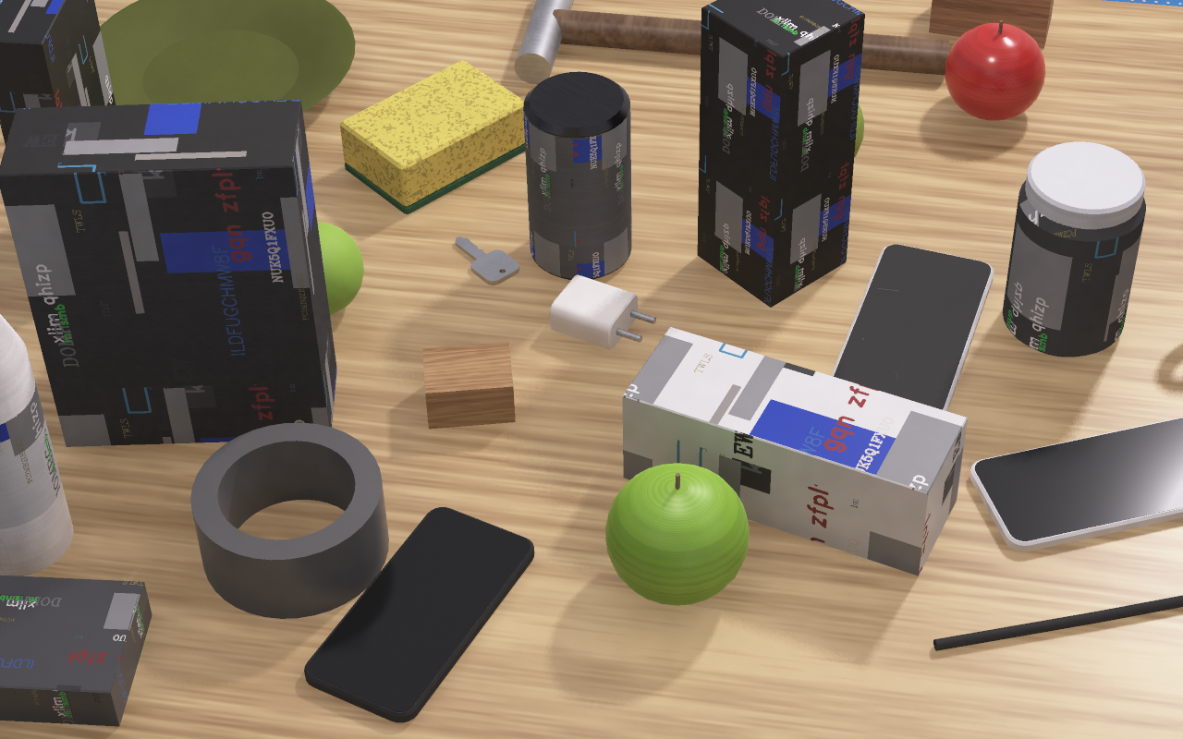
The straight-line distance between the plate located at (226, 51) and the phone located at (915, 324) is 0.56 m.
In camera coordinates, point (8, 97) has a depth of 1.33 m.
The depth of the plate located at (226, 51) is 1.61 m.
The box located at (172, 268) is at a depth of 1.23 m.
Relative to the camera, the phone located at (915, 324) sits at a depth of 1.37 m.
The direct distance between point (269, 550) and the box located at (172, 268) works out to 0.17 m.
Looking at point (967, 362) and point (141, 728), what sits nearer the lens is point (141, 728).
